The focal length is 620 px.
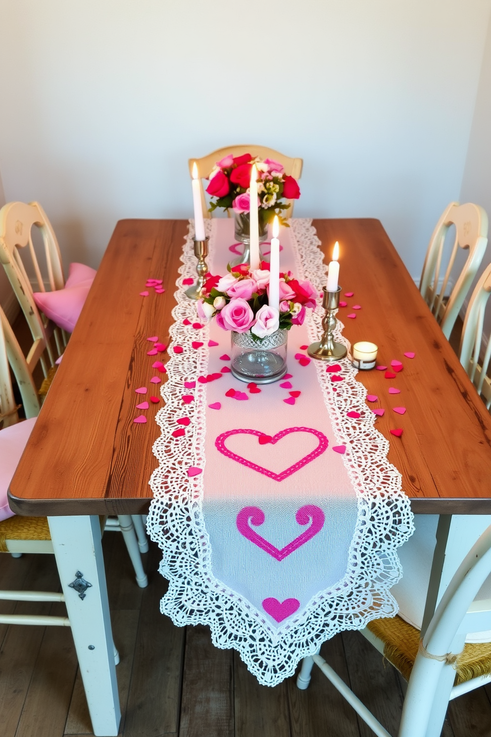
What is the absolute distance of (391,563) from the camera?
3.52ft

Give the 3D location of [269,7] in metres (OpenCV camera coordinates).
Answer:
(0.10, -1.57, 2.72)

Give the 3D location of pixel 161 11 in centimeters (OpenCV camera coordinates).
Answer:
(-37, -156, 272)

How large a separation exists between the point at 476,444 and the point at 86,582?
0.78 meters

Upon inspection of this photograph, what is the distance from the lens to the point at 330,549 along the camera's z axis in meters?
1.05

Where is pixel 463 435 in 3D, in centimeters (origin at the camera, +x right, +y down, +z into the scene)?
(41, 13, 118)

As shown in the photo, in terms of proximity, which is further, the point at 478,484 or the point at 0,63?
the point at 0,63

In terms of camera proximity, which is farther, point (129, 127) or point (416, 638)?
point (129, 127)

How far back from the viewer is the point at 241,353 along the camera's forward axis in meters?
1.36

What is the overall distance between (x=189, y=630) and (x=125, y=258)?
3.72 feet

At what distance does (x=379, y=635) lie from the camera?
1.18 metres

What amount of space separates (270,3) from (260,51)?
7.5 inches

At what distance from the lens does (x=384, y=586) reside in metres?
1.08

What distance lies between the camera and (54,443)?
45.7 inches

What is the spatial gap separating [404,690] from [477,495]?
2.49 ft

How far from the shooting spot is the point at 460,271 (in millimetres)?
3182

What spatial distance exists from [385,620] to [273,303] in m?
0.65

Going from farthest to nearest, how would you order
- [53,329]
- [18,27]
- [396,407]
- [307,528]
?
[18,27] → [53,329] → [396,407] → [307,528]

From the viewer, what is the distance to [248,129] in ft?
9.75

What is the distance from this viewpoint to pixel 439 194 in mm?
3146

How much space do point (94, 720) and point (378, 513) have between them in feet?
2.83

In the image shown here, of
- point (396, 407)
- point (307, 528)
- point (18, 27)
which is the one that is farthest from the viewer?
point (18, 27)

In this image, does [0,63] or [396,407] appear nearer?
[396,407]
